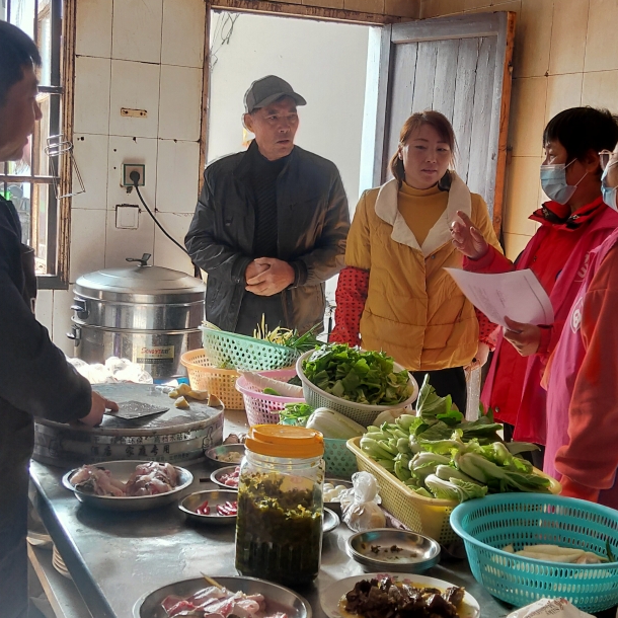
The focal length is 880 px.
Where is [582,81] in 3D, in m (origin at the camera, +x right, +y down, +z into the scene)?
(1.26, -1.05, 4.03)

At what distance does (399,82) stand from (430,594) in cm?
412

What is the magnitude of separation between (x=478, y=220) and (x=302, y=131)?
511 centimetres

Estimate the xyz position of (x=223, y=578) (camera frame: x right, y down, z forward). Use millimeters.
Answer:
(-139, 440, 1444)

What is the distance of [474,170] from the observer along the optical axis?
466cm

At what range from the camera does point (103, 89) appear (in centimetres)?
450

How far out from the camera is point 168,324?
168 inches

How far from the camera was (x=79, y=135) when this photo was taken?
4.50 m

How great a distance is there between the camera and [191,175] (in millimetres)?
4773

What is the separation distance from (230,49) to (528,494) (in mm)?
7266

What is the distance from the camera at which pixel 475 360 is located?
331 cm

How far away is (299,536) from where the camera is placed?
147cm

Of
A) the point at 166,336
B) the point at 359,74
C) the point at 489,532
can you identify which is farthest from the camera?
the point at 359,74

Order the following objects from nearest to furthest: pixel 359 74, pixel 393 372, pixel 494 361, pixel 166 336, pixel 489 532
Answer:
pixel 489 532 < pixel 393 372 < pixel 494 361 < pixel 166 336 < pixel 359 74

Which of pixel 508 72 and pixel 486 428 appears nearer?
pixel 486 428

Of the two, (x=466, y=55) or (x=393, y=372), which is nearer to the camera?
(x=393, y=372)

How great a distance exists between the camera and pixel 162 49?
181 inches

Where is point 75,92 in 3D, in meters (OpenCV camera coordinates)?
(-1.18, -1.09, 4.45)

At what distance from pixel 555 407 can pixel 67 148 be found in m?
3.21

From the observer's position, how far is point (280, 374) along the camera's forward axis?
2.43 m

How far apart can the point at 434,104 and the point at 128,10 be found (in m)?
1.71

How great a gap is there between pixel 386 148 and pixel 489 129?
906 millimetres

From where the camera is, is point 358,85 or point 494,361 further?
point 358,85
